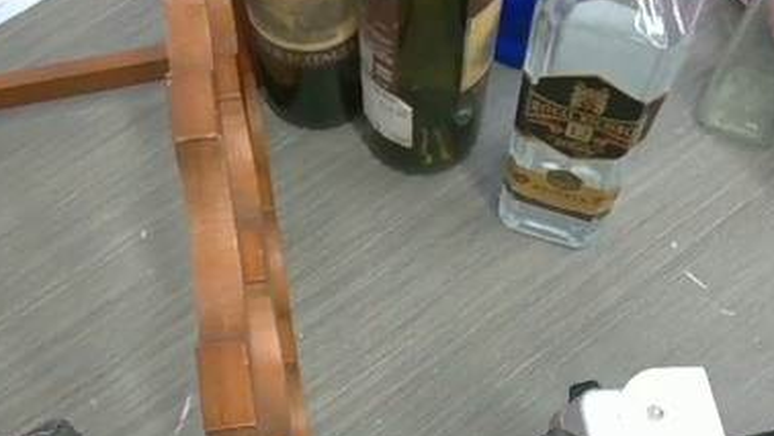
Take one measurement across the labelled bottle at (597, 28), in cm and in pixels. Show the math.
Actual size: about 6.4 cm
Edge pixels: (539, 7), (683, 60)
Apparent size = sqrt((683 - 539)^2 + (60 - 7)^2) = 153 px
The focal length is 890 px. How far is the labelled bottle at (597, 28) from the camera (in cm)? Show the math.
Distance from the camera = focal length * actual size / apparent size = 890 * 6.4 / 153 = 37.2 cm
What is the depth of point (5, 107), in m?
0.59
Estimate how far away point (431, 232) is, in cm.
54.8
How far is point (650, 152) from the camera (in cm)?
55.5
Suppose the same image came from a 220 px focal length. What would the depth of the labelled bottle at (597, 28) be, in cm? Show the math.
Distance from the camera = focal length * actual size / apparent size = 220 * 6.4 / 153 = 9.2 cm
